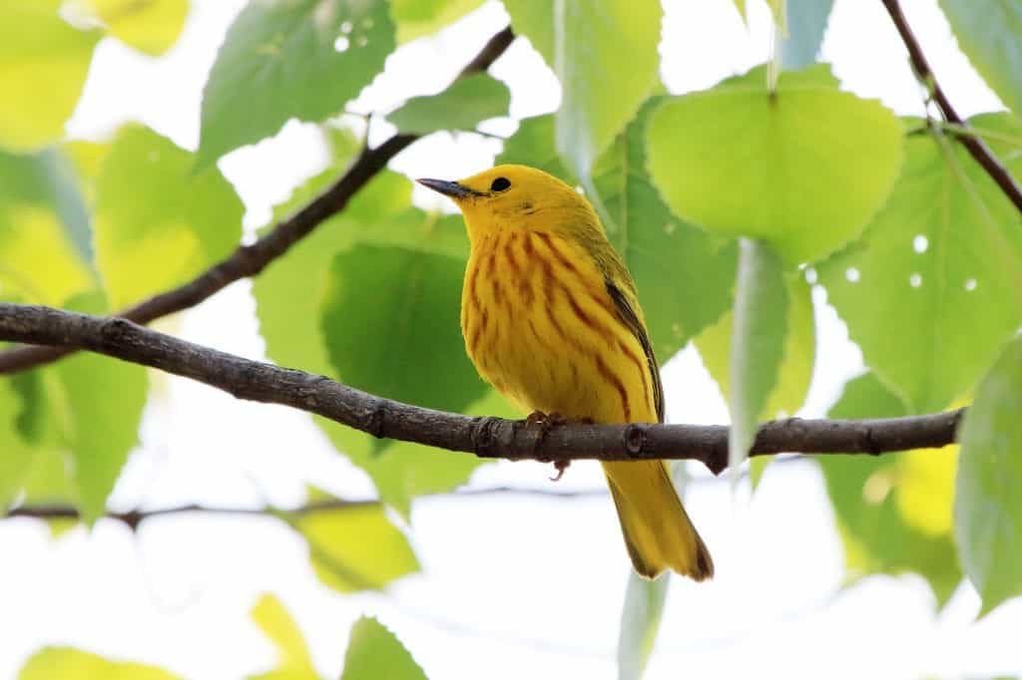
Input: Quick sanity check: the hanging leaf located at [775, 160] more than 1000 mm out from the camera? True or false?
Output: False.
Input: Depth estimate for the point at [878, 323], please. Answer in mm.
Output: 623
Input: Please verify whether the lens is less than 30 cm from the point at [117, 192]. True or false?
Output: False.
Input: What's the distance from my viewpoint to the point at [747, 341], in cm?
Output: 46.0
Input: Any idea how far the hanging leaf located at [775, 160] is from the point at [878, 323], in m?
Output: 0.144
